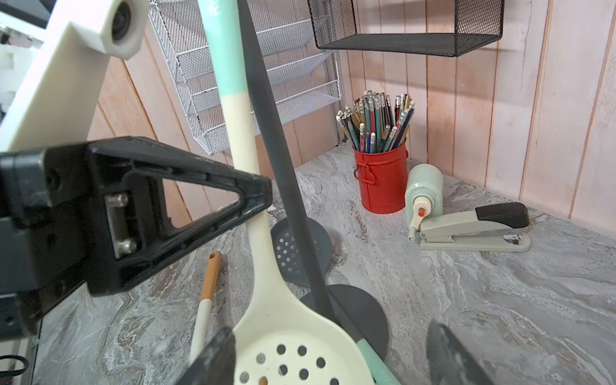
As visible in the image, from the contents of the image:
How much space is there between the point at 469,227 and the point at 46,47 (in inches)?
18.58

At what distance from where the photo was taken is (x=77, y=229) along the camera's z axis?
0.461ft

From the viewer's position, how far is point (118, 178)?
0.466ft

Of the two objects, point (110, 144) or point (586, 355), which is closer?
point (110, 144)

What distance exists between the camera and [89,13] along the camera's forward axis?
0.442ft

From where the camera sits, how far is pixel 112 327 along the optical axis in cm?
51.8

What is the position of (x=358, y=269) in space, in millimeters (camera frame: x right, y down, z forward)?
(78, 106, 487)

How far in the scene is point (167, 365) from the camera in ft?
1.447

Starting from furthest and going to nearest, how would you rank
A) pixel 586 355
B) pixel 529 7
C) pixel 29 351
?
pixel 29 351
pixel 529 7
pixel 586 355

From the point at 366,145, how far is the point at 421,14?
0.904ft

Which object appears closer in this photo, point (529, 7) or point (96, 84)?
point (96, 84)

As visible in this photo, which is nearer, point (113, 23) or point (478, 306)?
point (113, 23)

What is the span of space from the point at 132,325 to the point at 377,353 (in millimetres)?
364

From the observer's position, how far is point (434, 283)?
0.434 m

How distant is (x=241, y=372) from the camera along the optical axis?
0.584 feet

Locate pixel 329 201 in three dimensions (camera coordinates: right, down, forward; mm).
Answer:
(45, 14, 649)

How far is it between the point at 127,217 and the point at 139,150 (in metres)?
0.031

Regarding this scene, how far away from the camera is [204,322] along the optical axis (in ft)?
1.511

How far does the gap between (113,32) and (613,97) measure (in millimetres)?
547

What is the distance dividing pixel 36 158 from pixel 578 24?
0.563 metres

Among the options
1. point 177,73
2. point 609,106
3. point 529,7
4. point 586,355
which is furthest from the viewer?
point 177,73

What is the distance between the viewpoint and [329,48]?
0.619 m

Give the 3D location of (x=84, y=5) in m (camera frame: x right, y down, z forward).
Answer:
(-0.092, -0.073, 0.134)
